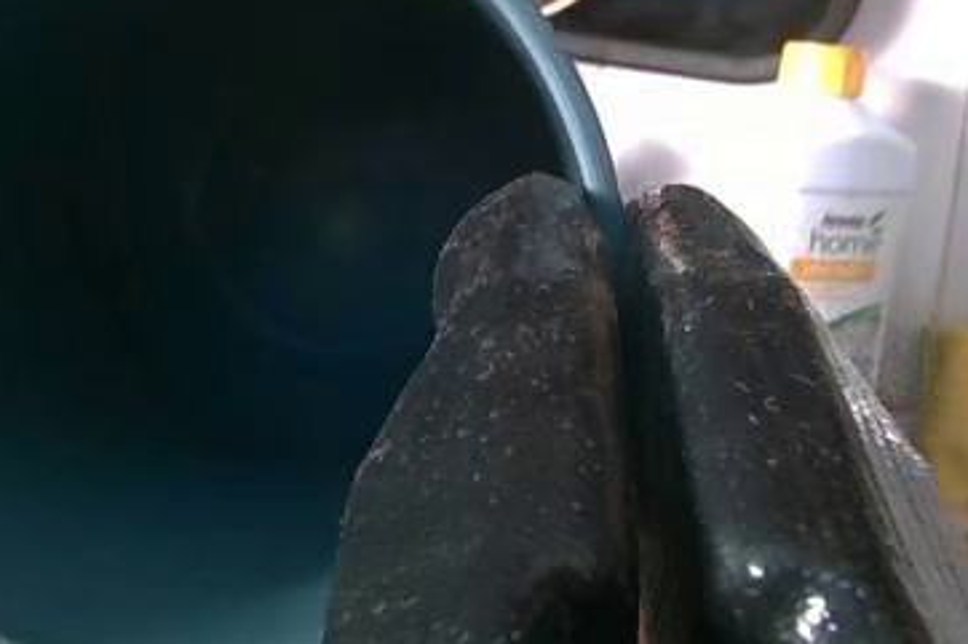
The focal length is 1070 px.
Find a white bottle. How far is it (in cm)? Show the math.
Position in the image: (827, 207)
Opposite edges: (750, 192), (903, 221)
Size in pixels = √((903 − 750)² + (221 − 192)²) = 156 px
Actual size ≈ 7.3 cm
Depth = focal length × actual size / size in pixels = 1070 × 7.3 / 156 = 50.1 cm
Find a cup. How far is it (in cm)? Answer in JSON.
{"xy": [116, 134], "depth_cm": 16.4}
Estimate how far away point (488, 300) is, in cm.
7.2
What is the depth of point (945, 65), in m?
0.56
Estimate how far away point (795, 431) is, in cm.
6.2
